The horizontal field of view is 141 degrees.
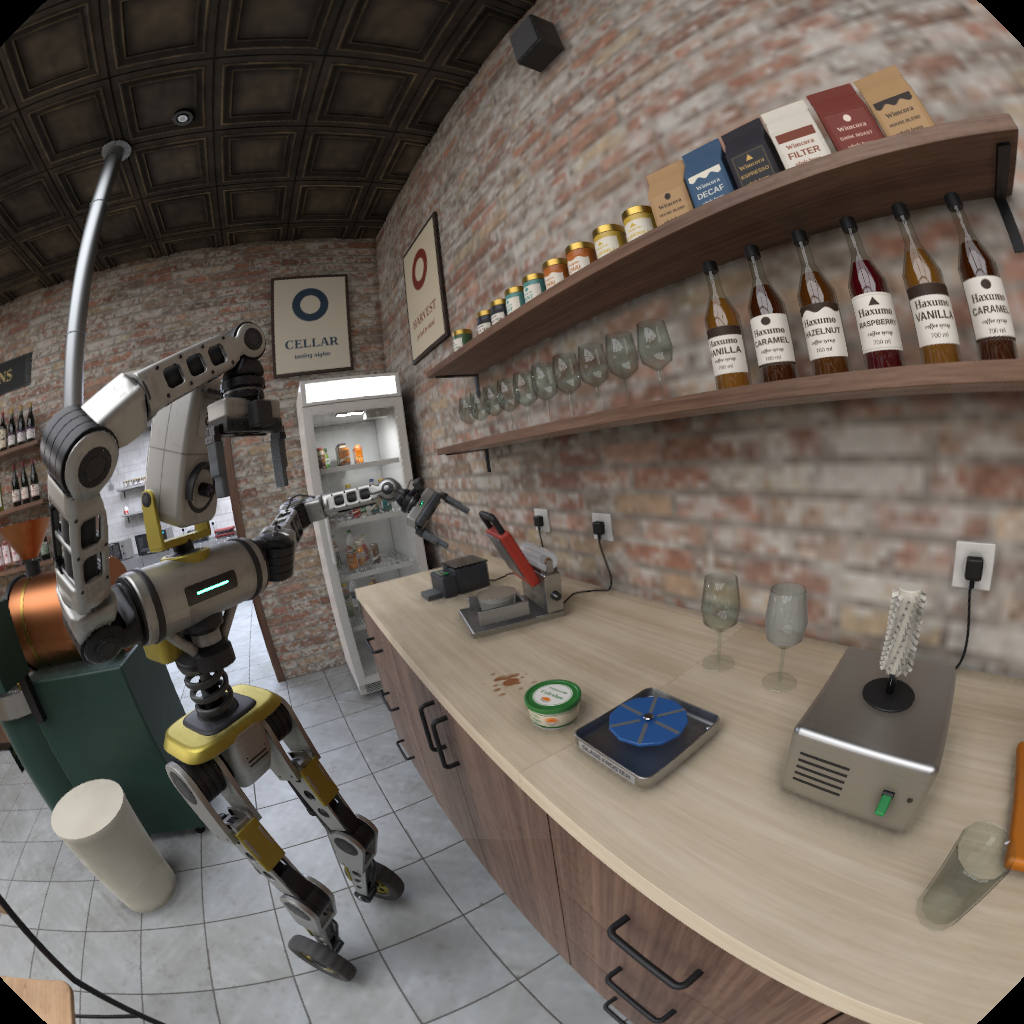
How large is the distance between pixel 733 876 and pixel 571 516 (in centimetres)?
116.2

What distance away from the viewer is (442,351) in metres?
2.006

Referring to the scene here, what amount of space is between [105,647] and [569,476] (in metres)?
1.281

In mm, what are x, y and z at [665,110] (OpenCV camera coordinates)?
(393, -1029, 660)

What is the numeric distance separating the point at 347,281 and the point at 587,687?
3.167 metres

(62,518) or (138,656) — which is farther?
(138,656)

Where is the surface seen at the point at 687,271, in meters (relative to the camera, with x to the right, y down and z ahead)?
(0.393, -0.539, 0.770)

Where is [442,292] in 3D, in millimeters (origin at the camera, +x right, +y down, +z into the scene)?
(-343, -1085, 1847)

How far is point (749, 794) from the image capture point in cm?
38.8

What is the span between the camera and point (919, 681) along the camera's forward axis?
1.085 ft

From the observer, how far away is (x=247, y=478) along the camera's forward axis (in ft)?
8.023

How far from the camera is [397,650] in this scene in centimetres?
108.9

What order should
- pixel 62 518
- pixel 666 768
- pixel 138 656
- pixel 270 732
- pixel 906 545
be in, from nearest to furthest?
1. pixel 62 518
2. pixel 666 768
3. pixel 906 545
4. pixel 270 732
5. pixel 138 656

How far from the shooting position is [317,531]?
7.865 feet

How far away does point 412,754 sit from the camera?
1.500 m

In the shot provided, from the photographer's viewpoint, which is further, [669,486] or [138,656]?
[138,656]

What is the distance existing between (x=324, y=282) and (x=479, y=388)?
6.307 feet

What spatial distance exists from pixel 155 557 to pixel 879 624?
647.0 centimetres

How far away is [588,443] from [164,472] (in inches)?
42.83

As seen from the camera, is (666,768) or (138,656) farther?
(138,656)

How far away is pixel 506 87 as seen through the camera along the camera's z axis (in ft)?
3.582

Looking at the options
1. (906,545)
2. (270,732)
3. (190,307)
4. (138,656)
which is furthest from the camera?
(190,307)

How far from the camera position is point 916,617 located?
30.6 cm
